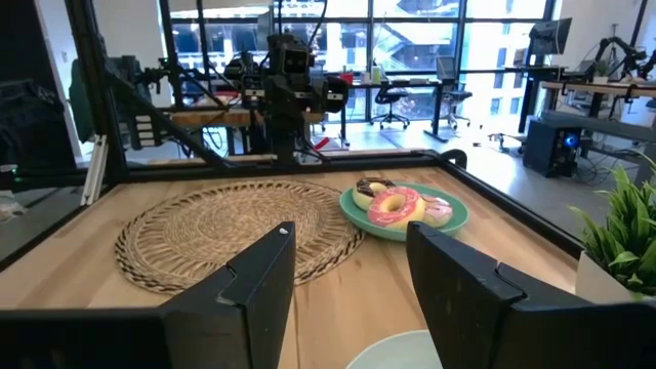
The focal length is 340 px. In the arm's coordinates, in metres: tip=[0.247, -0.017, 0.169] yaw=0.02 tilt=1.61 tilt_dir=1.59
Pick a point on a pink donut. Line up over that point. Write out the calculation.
Pink donut: pixel (397, 206)
Spot straight below the gripper: below the picture
Offset right in the picture ≈ 0.085 m
Offset up in the picture ≈ 0.362 m
Picture right, in the arm's axes = (cos(yaw), sin(yaw)) = (cos(0.02), sin(0.02)) = (1.000, 0.020)
Picture up, in the arm's axes = (-sin(yaw), cos(yaw)) = (-0.020, 1.000)
Move = offset right · picture right + offset up · picture up = 0.085 · (1.000, 0.020) + 0.362 · (-0.020, 1.000) = (0.078, 0.364) m
New position = tip + move = (0.247, -0.017) + (0.078, 0.364) = (0.325, 0.347) m
Length of the move = √(0.078² + 0.364²) = 0.372 m
Lined up before moving (within 0.02 m)? 0.372 ≥ 0.02, so no
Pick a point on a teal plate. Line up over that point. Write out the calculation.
Teal plate: pixel (356, 214)
Spot straight below the gripper: below the picture
Offset right in the picture ≈ 0.026 m
Offset up in the picture ≈ 0.385 m
Picture right, in the arm's axes = (cos(yaw), sin(yaw)) = (cos(0.02), sin(0.02)) = (1.000, 0.020)
Picture up, in the arm's axes = (-sin(yaw), cos(yaw)) = (-0.020, 1.000)
Move = offset right · picture right + offset up · picture up = 0.026 · (1.000, 0.020) + 0.385 · (-0.020, 1.000) = (0.018, 0.386) m
New position = tip + move = (0.247, -0.017) + (0.018, 0.386) = (0.265, 0.369) m
Length of the move = √(0.018² + 0.386²) = 0.386 m
Lined up before moving (within 0.02 m)? 0.386 ≥ 0.02, so no
